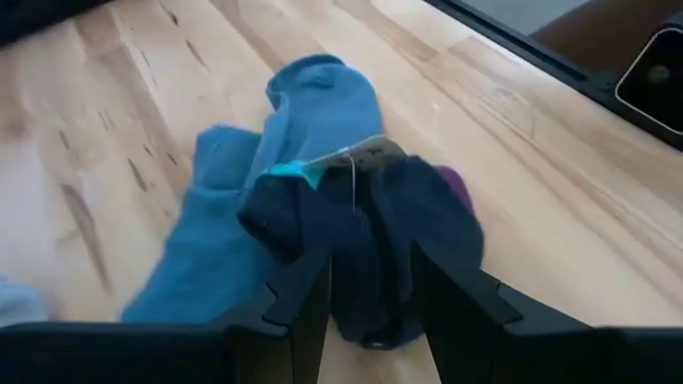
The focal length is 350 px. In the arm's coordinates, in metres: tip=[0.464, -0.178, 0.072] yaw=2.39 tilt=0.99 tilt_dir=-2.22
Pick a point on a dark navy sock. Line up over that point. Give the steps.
Dark navy sock: pixel (374, 245)
Spot straight below the gripper: (378, 269)
Gap right in the image ≈ -0.001 m
Gap up in the image ≈ 0.007 m
Image right, in the arm's axes = (cos(yaw), sin(yaw)) = (cos(2.39), sin(2.39)) = (-0.731, 0.683)
Image up, in the arm's axes = (-sin(yaw), cos(yaw)) = (-0.683, -0.731)
Move = gap right · image right + gap up · image up = -0.001 · (-0.731, 0.683) + 0.007 · (-0.683, -0.731) = (-0.004, -0.006) m
Goal = tip + move = (0.464, -0.178) + (-0.004, -0.006) = (0.460, -0.184) m
Distance to move = √((-0.004)² + (-0.006)²) = 0.007 m
Lined up already (within 0.02 m)? 0.007 < 0.02, so yes
